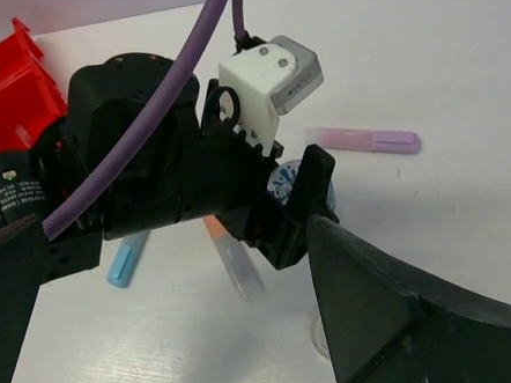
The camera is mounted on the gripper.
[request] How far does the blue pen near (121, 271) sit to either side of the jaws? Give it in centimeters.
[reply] Estimate: 7.4 cm left.
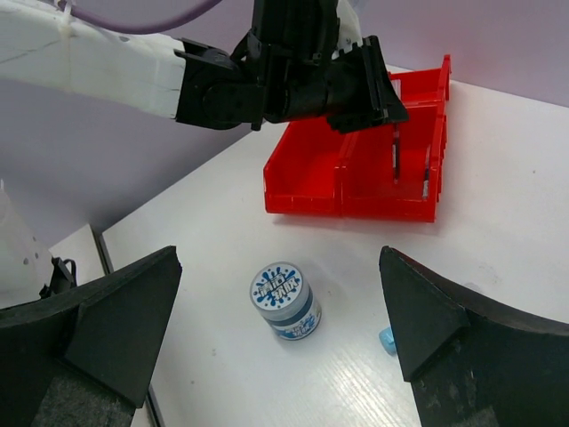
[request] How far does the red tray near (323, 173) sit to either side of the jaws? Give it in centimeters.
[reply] Estimate: 5.5 cm right.
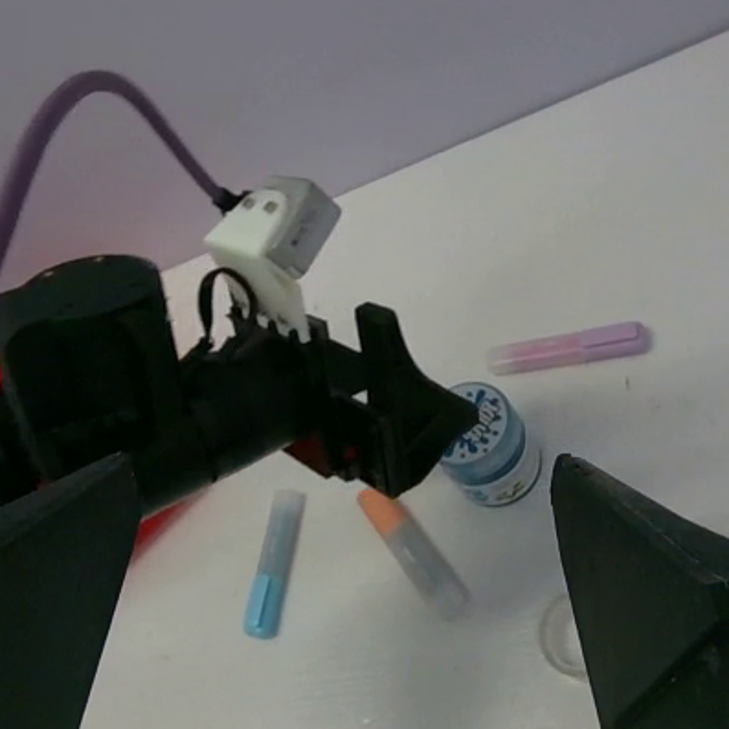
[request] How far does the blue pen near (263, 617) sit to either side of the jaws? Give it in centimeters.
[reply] Estimate: 7.5 cm left.
